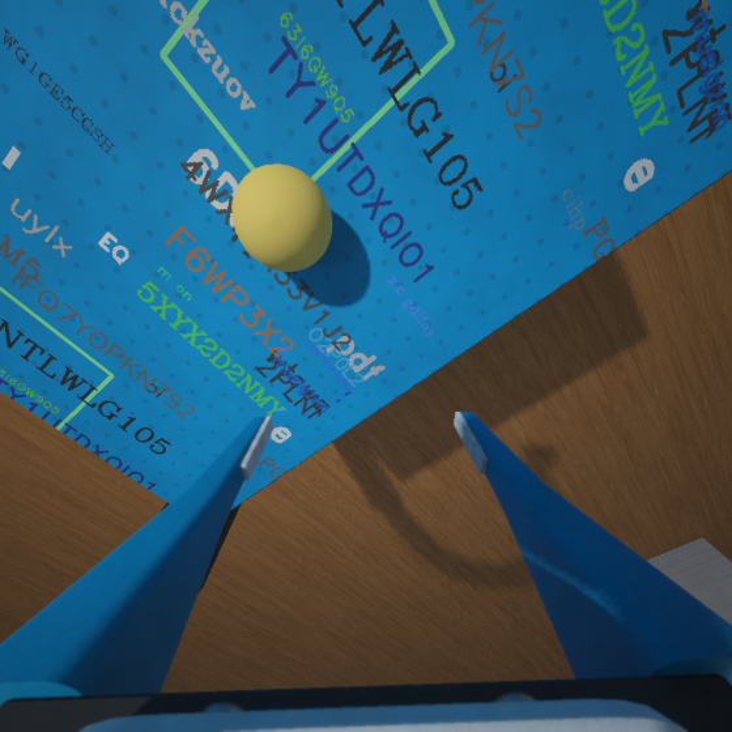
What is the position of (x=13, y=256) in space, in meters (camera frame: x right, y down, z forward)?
(-0.249, -0.077, 0.198)

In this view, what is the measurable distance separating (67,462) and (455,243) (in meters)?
1.571

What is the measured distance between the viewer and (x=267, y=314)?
218 millimetres

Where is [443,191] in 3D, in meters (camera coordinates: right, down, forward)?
(0.052, -0.117, 0.188)

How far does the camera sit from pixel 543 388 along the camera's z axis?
100.1 cm

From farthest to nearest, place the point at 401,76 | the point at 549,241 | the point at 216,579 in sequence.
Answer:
1. the point at 216,579
2. the point at 549,241
3. the point at 401,76

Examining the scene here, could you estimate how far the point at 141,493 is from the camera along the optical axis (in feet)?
3.778

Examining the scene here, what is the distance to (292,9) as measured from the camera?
153 mm

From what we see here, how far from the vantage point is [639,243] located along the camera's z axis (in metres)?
0.818

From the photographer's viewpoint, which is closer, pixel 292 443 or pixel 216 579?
pixel 292 443

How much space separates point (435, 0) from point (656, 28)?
128mm

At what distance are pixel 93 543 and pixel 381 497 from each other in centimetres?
131.7

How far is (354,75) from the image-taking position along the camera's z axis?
16.4cm

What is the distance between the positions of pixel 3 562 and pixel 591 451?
8.711ft

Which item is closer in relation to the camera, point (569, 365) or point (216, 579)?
point (569, 365)

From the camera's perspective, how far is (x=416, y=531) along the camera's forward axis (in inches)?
50.34

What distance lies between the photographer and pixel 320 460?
1106 millimetres
